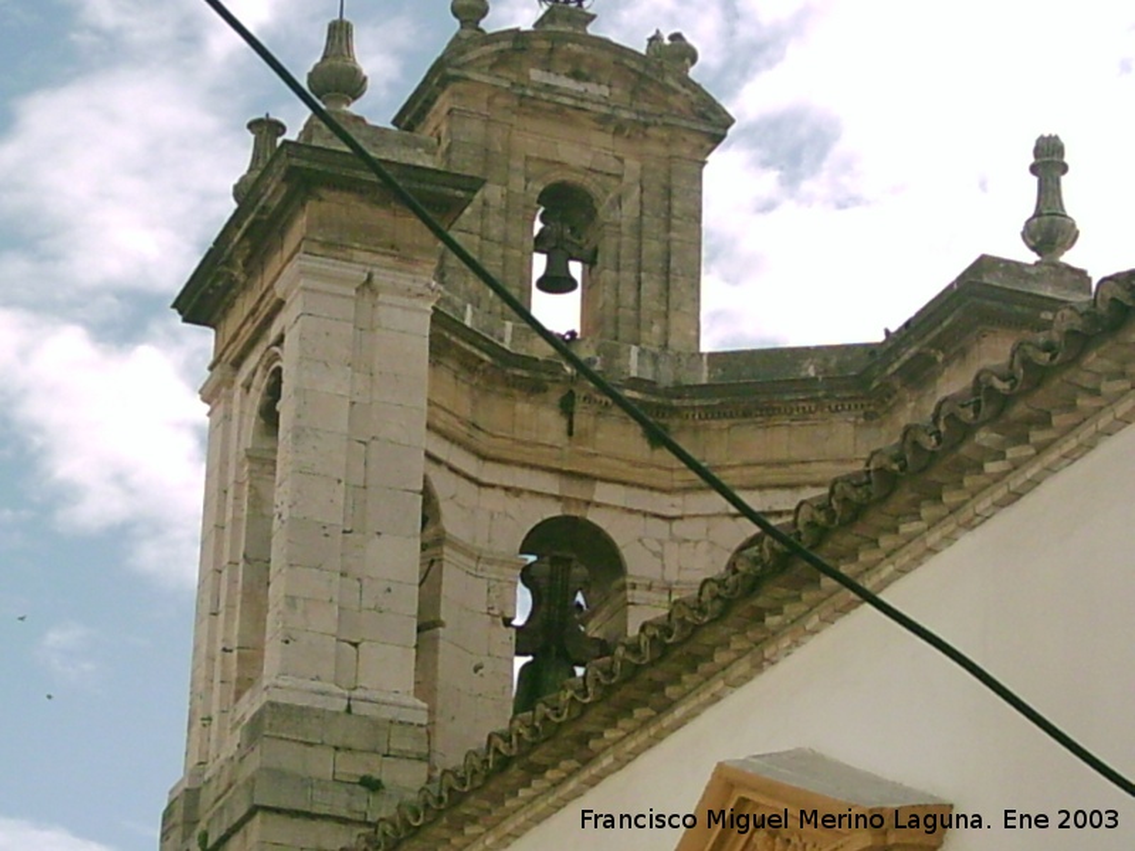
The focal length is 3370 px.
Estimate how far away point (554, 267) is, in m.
19.88
